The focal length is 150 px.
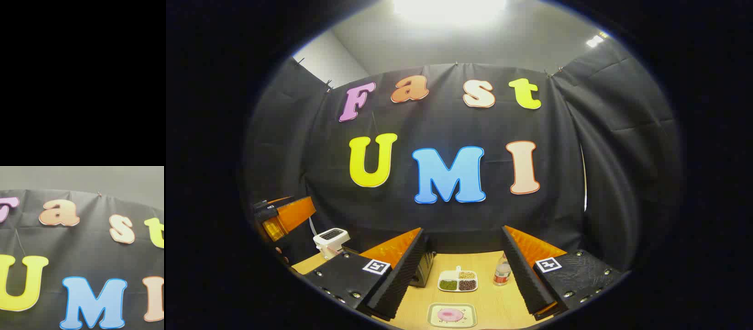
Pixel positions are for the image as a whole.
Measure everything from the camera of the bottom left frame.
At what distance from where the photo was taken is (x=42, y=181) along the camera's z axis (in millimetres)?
2029

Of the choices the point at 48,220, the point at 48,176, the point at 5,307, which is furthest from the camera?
the point at 48,176

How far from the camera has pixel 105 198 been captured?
1.062 meters

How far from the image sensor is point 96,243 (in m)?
0.866

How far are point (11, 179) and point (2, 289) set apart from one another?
215.6cm

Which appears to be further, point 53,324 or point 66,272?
point 66,272

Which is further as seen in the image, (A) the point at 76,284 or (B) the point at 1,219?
(B) the point at 1,219

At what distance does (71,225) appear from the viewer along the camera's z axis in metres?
0.895

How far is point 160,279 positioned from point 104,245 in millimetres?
431

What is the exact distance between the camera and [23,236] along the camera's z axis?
32.05 inches

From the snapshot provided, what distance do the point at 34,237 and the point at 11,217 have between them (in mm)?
246

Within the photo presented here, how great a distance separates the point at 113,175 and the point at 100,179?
0.691ft

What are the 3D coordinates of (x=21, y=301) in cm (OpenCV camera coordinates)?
(-29.7, 29.6, 62.5)

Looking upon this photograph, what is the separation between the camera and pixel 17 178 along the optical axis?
195.0cm

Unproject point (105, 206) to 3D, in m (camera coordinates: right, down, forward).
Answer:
(0.175, -0.347, 1.023)

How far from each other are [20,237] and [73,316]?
22.96 inches

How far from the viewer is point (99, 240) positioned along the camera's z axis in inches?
34.63

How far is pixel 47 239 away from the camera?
2.715ft

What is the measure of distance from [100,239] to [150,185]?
1831 millimetres

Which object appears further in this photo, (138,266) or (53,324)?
(138,266)

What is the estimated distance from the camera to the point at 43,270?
73.7cm

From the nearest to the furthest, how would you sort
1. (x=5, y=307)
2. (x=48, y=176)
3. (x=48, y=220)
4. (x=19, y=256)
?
(x=5, y=307) < (x=19, y=256) < (x=48, y=220) < (x=48, y=176)

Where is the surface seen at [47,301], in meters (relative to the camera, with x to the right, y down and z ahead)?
(-0.167, 0.301, 0.661)
